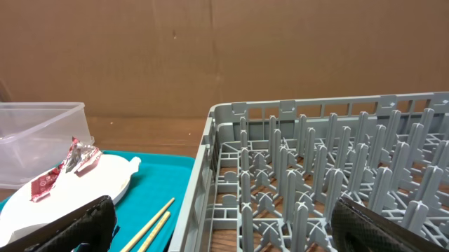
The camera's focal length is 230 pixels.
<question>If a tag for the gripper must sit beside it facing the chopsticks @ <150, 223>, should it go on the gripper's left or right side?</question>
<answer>left</answer>
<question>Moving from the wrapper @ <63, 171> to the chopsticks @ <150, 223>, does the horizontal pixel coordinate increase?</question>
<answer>yes</answer>
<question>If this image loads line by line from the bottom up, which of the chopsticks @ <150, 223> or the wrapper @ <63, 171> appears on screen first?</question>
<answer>the chopsticks</answer>
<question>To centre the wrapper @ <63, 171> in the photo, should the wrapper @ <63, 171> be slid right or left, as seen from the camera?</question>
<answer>right</answer>
